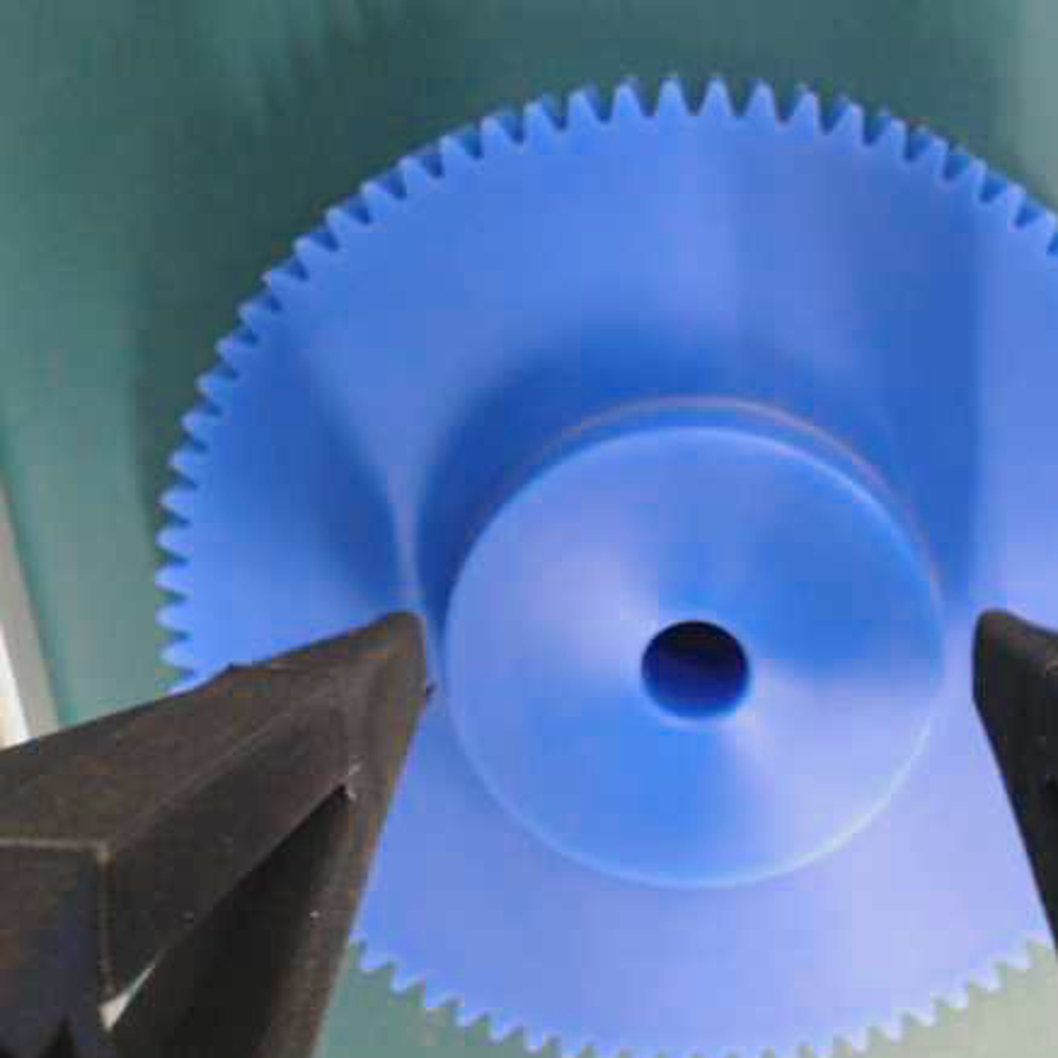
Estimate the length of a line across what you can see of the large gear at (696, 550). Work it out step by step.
Actual span ≈ 12.5 cm
Opposite edges: (433, 146), (977, 982)
Apparent span = √((977 − 433)² + (982 − 146)²) = 997 px
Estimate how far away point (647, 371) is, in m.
0.18
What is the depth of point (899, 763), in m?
0.18
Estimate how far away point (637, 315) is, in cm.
17.4
